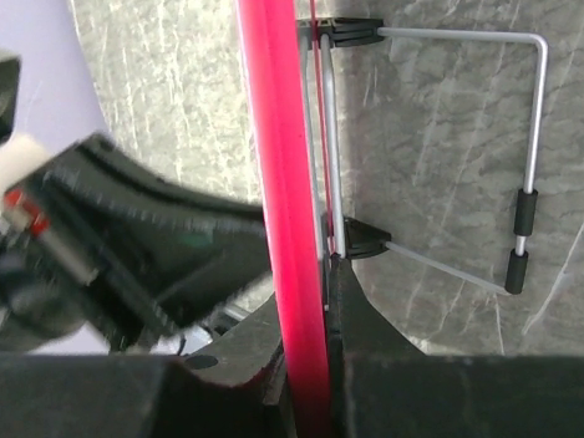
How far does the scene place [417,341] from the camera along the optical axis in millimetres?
381

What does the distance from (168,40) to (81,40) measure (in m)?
0.236

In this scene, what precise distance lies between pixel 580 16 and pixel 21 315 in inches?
11.58

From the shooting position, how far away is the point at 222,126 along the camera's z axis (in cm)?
47.8

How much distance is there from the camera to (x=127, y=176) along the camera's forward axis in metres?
0.242

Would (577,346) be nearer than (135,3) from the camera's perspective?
Yes

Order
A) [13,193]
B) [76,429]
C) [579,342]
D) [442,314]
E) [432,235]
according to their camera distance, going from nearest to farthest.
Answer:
1. [76,429]
2. [13,193]
3. [579,342]
4. [432,235]
5. [442,314]

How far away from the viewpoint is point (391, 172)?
0.334m

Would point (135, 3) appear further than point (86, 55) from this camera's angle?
No

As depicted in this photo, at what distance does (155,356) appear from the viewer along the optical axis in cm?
3.6

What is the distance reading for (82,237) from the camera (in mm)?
221

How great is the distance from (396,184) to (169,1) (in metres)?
0.290

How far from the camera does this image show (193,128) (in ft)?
1.721

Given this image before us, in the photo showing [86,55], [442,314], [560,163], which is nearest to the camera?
[560,163]

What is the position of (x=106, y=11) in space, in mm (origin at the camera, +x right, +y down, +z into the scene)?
(-210, -237, 574)

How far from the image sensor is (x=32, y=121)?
26.90 inches

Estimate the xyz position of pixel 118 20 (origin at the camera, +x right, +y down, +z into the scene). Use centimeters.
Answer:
(-19.2, -22.1, 56.0)

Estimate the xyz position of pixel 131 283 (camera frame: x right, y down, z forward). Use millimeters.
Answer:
(-73, 29, 232)

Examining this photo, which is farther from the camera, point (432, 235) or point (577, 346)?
point (432, 235)

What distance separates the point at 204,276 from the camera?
246 millimetres

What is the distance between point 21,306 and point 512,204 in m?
0.259

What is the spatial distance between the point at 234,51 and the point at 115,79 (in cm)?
27.5
